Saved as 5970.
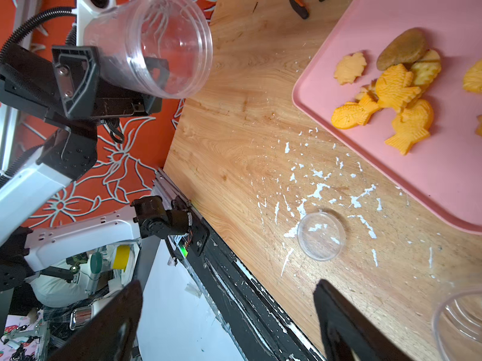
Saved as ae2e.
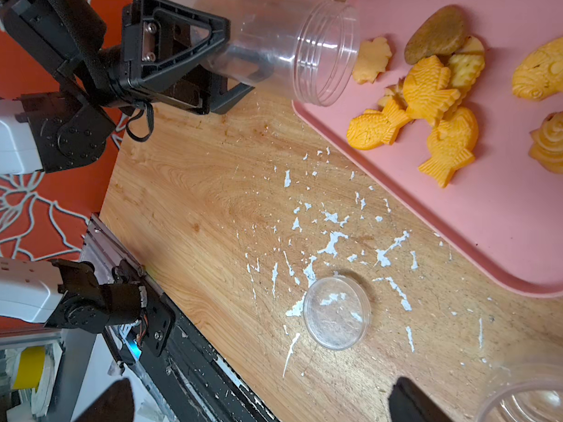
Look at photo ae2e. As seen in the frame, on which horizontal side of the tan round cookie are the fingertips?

left

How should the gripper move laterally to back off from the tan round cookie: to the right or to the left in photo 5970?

left

